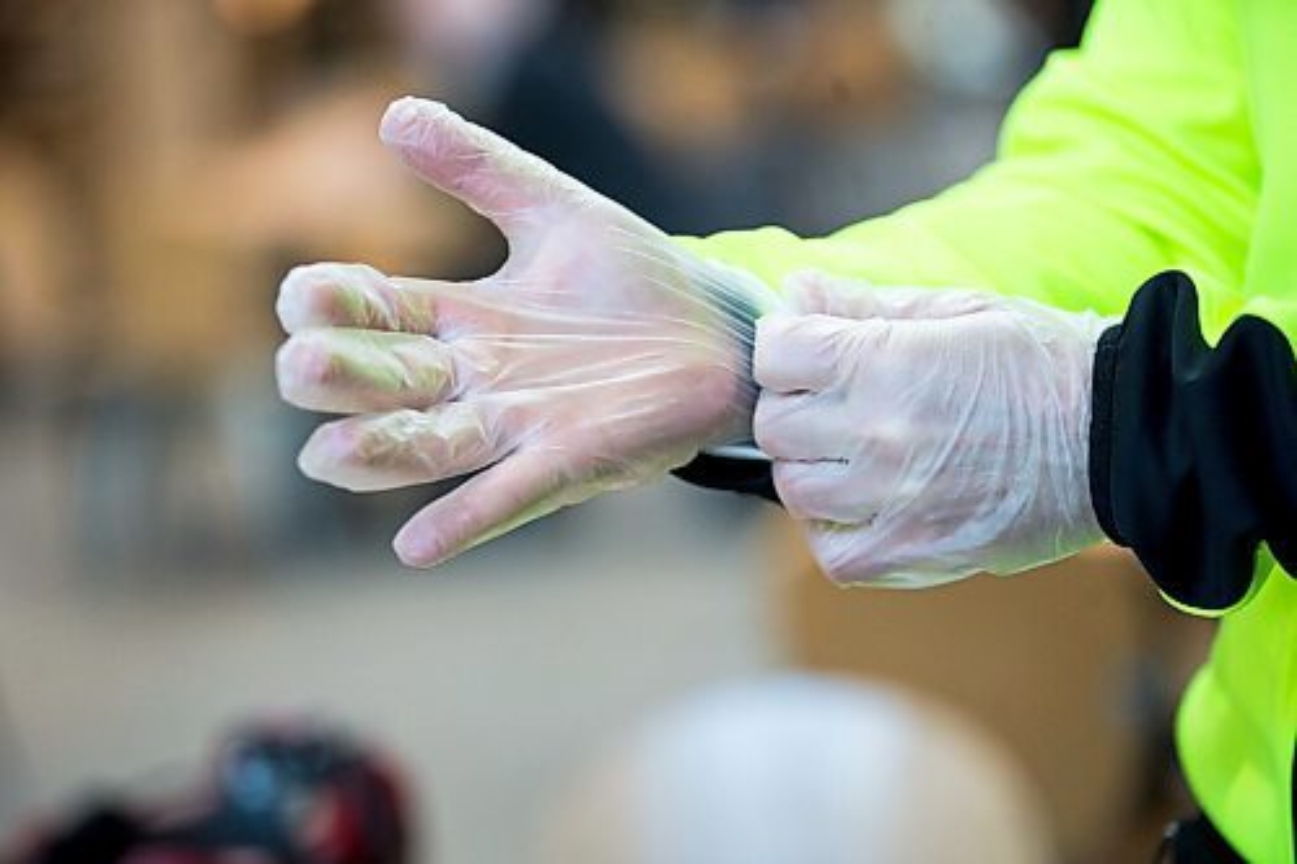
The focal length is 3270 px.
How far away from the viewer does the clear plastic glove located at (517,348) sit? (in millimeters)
Around 1176 millimeters
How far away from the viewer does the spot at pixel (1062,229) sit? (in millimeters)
Around 1262 millimeters
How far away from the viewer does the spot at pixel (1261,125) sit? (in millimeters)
Around 1230 millimeters
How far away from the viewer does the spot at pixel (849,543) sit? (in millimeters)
Around 1191 millimeters
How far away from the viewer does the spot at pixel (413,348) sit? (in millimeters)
Around 1139 millimeters
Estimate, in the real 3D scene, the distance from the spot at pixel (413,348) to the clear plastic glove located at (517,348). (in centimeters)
Around 5.1 centimeters
